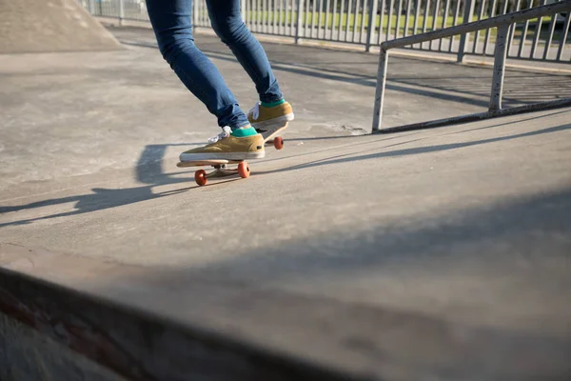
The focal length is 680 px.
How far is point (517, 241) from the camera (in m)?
1.29
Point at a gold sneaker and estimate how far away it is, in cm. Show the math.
Pixel: (227, 148)
Endpoints: (181, 153), (263, 144)
Span in the image = sqrt((263 - 181)^2 + (153 - 144)^2) = 82 px
Actual span: about 26.5 cm
Depth = focal length * actual span / span in the image = 680 * 26.5 / 82 = 219.8 cm
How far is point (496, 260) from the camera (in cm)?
125.8
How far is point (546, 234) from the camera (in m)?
1.30
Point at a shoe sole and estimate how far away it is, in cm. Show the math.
Pixel: (223, 156)
Endpoints: (179, 157), (265, 154)
Span in the image = sqrt((265 - 179)^2 + (157 - 154)^2) = 86 px
Actual span: about 27.9 cm
Depth = focal length * actual span / span in the image = 680 * 27.9 / 86 = 220.6 cm
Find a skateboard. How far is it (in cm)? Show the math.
Pixel: (241, 163)
Endpoints: (194, 178), (286, 127)
Span in the image = sqrt((286 - 194)^2 + (178 - 127)^2) = 105 px
Actual span: about 36.5 cm
Depth = focal length * actual span / span in the image = 680 * 36.5 / 105 = 236.4 cm
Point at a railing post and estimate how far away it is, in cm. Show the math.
Pixel: (499, 68)
Endpoints: (495, 110), (503, 25)
Span in the image = sqrt((503 - 495)^2 + (110 - 25)^2) = 85 px
Actual span: about 36.6 cm
Depth = focal length * actual span / span in the image = 680 * 36.6 / 85 = 292.8 cm
